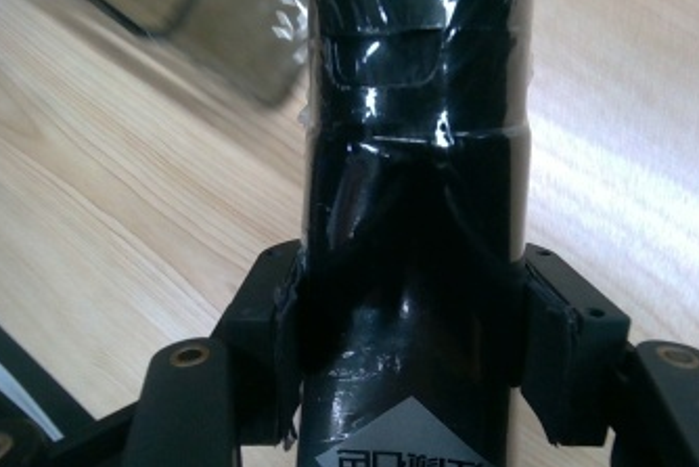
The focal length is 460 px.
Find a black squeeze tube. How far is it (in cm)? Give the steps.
Position in the image: (411, 271)
Edge pixels: (303, 245), (521, 252)
Span in pixels = sqrt((521 - 303)^2 + (252 - 245)^2) = 218 px
Real span ≈ 3.9 cm
Depth = focal length * real span / span in pixels = 460 * 3.9 / 218 = 8.2 cm
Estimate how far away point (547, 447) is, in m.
0.173
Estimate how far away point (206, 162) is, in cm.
21.2
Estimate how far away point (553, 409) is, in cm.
7.7
